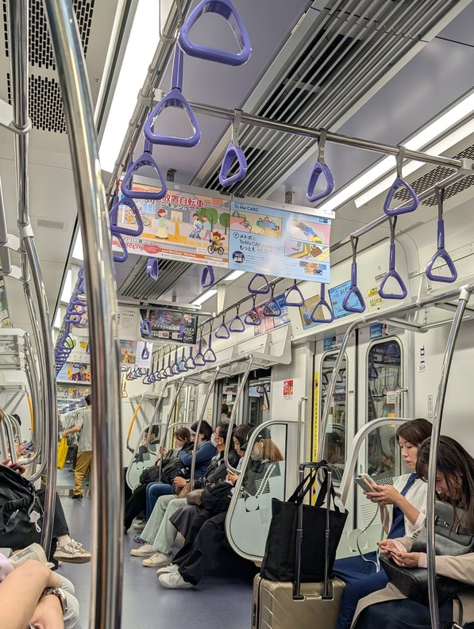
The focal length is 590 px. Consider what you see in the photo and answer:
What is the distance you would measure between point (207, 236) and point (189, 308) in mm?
4310

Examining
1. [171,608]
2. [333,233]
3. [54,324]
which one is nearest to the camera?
[171,608]

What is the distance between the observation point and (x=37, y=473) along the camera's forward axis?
3748mm

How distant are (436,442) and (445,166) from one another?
1796mm

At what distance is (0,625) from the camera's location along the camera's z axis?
1.28 m

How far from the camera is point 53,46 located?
705 mm

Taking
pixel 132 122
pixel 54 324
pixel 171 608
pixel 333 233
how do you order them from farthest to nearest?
pixel 54 324, pixel 333 233, pixel 171 608, pixel 132 122

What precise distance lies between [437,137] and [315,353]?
11.9ft

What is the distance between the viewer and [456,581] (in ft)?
9.97

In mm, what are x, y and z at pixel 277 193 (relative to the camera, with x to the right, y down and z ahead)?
(327, -975, 4706)

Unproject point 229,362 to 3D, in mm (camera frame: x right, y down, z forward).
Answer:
(-100, 606, 7604)

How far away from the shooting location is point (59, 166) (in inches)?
195

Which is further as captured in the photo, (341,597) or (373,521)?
(373,521)

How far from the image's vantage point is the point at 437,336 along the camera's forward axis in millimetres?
4762

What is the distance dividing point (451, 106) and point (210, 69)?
55.0 inches

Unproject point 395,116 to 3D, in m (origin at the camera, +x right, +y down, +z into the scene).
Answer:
(0.95, -1.19, 3.47)

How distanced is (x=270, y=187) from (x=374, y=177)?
79cm

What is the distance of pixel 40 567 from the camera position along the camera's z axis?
155 centimetres

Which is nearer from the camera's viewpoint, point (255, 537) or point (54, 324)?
point (255, 537)

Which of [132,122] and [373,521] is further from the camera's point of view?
[373,521]

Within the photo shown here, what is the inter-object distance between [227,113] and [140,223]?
72cm

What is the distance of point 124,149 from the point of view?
3.29 m

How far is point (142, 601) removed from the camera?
210 inches
